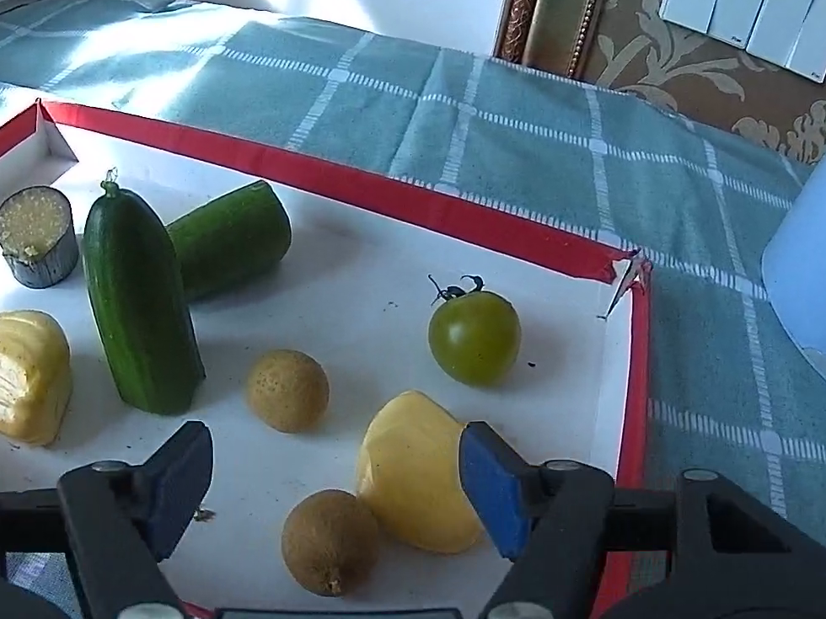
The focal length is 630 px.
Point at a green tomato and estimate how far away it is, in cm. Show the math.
Position in the image: (474, 338)
Endpoints: (426, 331), (521, 331)
Apparent size = 521 - 426 = 95 px
Physical size ≈ 3.5 cm
Depth = focal length · physical size / apparent size = 630 · 3.5 / 95 = 23.2 cm
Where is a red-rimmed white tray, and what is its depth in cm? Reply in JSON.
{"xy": [630, 397], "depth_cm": 20.8}
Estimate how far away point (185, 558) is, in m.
0.18
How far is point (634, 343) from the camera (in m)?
0.23
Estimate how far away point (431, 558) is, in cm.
18.7
